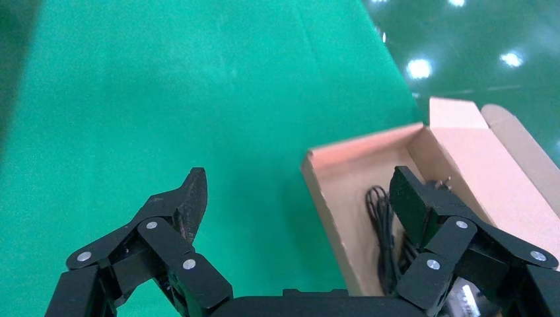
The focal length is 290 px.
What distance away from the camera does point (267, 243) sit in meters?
0.337

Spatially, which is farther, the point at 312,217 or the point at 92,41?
the point at 92,41

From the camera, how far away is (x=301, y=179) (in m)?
0.384

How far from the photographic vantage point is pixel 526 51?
0.603 m

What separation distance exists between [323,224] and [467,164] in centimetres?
22.6

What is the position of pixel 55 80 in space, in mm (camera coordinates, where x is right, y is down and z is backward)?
(-322, -115, -406)

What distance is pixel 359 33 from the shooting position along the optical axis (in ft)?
1.817

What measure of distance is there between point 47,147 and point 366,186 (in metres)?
0.412

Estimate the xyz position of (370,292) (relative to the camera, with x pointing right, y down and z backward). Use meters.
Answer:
(0.101, 0.148, -0.324)

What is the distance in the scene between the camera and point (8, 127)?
36.2 cm

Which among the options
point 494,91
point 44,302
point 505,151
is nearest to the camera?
point 44,302

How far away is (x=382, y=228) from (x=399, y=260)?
0.041m

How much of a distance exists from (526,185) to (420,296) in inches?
18.75

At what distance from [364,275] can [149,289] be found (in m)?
0.236

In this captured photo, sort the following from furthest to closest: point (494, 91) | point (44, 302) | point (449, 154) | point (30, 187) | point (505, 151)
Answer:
point (494, 91) → point (505, 151) → point (449, 154) → point (30, 187) → point (44, 302)

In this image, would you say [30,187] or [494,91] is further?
[494,91]

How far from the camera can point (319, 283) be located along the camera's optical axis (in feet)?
1.061

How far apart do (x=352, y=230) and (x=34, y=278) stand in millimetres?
346

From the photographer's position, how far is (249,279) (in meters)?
0.316

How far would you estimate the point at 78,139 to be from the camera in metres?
0.368

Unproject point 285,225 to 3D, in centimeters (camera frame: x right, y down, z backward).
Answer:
(0.5, 7.8, -35.1)

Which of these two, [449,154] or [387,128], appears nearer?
[449,154]

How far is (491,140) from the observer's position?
0.453m
